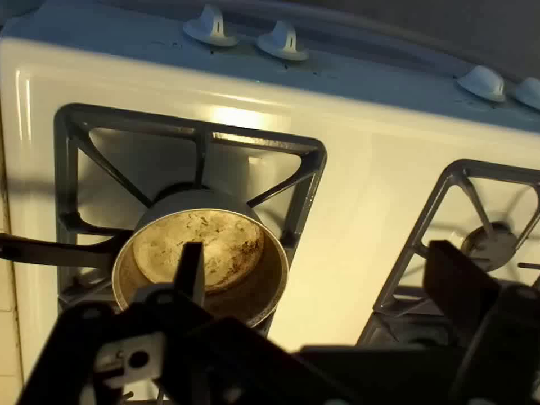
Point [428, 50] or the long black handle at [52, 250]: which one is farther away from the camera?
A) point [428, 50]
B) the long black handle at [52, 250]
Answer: A)
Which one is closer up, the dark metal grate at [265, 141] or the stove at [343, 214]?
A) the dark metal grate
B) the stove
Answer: A)
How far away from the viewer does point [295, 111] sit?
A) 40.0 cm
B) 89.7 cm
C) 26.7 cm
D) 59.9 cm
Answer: A)
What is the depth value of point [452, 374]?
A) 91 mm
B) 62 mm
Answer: A)
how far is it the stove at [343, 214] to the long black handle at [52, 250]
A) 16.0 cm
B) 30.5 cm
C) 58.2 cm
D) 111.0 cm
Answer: B)
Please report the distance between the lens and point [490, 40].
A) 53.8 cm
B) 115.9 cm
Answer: A)
